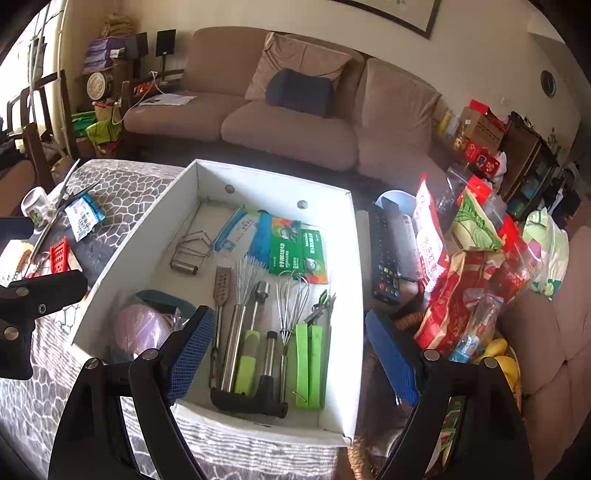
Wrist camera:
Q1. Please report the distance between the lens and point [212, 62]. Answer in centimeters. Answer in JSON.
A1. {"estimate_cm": 105.5}

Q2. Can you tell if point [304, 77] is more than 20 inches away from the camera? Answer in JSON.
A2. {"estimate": true}

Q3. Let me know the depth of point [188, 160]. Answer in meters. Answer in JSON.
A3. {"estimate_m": 0.991}

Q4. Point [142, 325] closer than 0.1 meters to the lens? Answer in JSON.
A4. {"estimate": false}

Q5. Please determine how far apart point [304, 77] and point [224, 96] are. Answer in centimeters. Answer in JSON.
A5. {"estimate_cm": 48.5}

